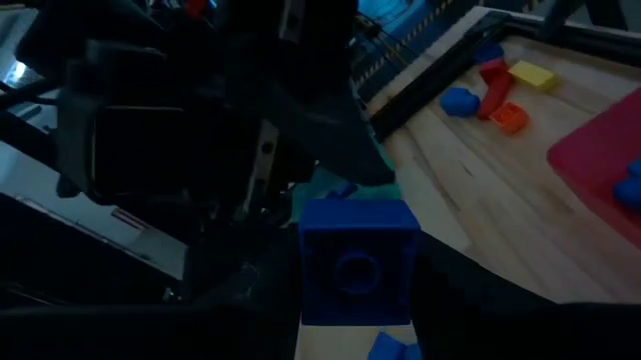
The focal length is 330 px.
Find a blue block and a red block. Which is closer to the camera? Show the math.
Blue block: pixel (359, 234), depth ≈ 8.5 cm
Red block: pixel (504, 81), depth ≈ 46.6 cm
Depths: 8.5 < 46.6
Closer: blue block
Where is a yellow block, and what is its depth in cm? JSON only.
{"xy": [531, 74], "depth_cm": 43.4}
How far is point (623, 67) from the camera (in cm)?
36.2
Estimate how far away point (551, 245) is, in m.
0.306
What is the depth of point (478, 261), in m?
0.347
